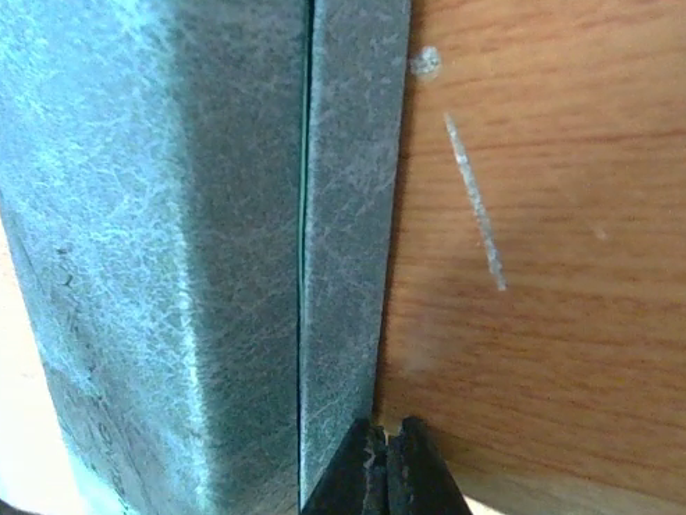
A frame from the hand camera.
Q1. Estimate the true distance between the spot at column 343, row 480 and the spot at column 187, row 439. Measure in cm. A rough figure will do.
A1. 2 cm.

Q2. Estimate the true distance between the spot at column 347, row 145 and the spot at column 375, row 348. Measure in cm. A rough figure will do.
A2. 4 cm.

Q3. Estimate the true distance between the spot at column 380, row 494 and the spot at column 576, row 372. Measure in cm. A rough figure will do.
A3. 3 cm.

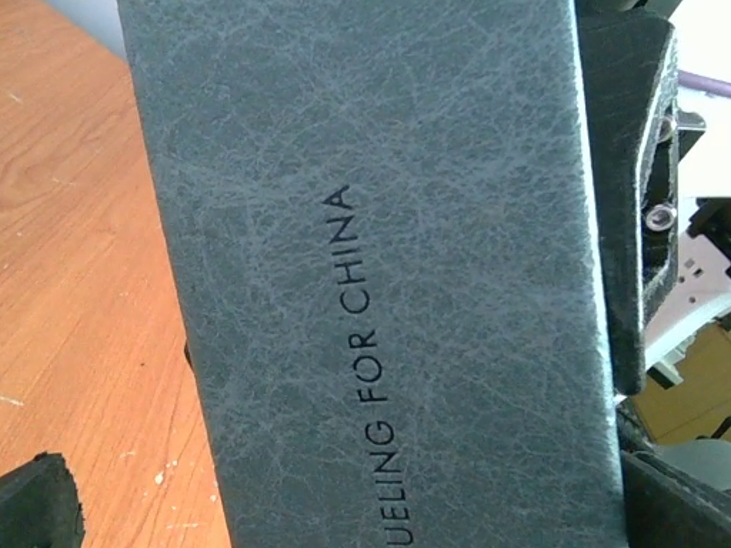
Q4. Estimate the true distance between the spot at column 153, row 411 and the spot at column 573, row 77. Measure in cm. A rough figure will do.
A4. 36 cm.

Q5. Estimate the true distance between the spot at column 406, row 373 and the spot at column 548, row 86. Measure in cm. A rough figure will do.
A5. 4 cm.

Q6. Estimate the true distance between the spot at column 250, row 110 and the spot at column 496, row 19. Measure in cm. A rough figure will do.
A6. 3 cm.

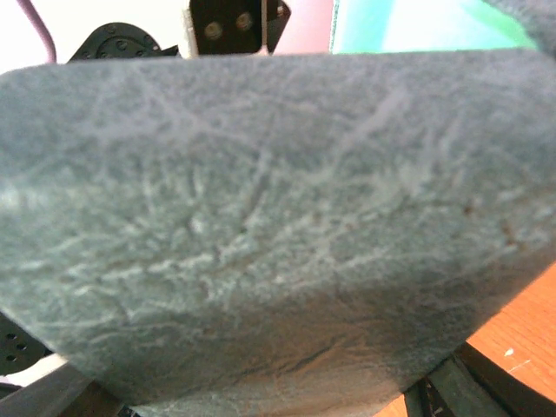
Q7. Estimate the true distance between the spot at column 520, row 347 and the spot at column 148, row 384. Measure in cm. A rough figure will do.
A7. 31 cm.

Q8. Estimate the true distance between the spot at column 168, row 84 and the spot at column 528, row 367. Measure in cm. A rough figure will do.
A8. 33 cm.

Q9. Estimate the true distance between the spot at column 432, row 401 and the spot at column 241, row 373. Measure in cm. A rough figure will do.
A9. 5 cm.

